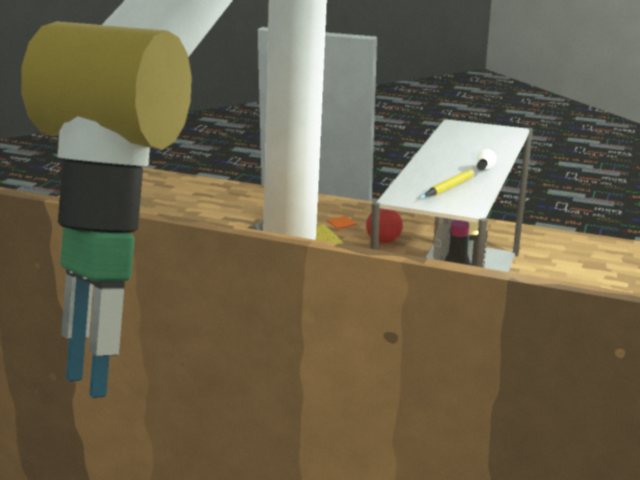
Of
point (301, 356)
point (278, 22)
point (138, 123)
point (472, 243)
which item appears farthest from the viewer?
point (472, 243)

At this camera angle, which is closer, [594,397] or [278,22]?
[594,397]

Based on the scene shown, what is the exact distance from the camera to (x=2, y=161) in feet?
13.993

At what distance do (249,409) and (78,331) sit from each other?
0.379 metres

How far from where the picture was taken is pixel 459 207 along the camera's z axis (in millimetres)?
1373

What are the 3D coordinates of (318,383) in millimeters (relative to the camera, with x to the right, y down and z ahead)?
(-2, 182, 1103)

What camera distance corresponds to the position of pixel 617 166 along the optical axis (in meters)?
4.244

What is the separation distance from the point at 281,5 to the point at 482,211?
44.7 cm

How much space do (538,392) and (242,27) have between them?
168.62 inches

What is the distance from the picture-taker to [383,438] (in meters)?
1.101

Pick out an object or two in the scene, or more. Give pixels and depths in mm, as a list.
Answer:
- bulb (485, 159): 1502 mm
- tile (341, 222): 1995 mm

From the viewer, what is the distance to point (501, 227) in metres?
1.982

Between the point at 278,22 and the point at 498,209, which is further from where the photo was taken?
the point at 498,209

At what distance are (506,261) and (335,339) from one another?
834mm

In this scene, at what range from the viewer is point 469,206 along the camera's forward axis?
1376 mm

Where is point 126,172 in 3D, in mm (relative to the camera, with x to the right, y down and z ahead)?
(-173, -60, 780)

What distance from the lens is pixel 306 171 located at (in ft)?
4.121

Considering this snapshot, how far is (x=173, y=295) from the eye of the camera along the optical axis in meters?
1.130
